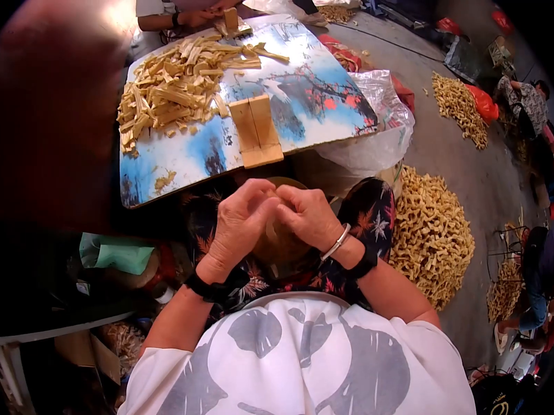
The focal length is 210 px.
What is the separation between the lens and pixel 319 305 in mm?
313

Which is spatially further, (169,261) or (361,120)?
(169,261)

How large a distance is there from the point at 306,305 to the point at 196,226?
256 millimetres

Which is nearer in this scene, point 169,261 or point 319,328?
point 319,328

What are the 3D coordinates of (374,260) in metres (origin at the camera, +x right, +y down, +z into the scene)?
(0.143, 0.073, 0.281)

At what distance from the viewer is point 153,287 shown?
68.6 centimetres

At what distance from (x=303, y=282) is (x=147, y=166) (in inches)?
19.01

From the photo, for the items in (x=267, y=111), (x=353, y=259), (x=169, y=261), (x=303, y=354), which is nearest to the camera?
(x=303, y=354)

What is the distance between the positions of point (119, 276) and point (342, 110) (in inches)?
37.77

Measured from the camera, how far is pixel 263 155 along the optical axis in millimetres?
378

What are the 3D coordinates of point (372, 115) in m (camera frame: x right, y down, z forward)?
(0.217, -0.209, 0.414)

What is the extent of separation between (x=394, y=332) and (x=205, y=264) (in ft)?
0.894

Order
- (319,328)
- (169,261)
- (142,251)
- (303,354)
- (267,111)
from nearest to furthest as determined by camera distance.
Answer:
(303,354)
(319,328)
(267,111)
(142,251)
(169,261)

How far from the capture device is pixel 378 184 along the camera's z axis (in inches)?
19.04

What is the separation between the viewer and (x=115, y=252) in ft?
1.674

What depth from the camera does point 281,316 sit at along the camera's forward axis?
10.19 inches

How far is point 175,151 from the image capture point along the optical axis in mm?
398

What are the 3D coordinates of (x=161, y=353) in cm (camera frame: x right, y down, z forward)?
(-15.7, 20.0, 21.0)

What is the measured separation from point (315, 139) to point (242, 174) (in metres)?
0.445

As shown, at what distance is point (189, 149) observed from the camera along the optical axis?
0.399 metres

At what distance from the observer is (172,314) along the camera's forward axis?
9.98 inches

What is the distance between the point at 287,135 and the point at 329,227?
207 mm

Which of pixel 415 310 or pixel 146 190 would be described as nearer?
pixel 415 310
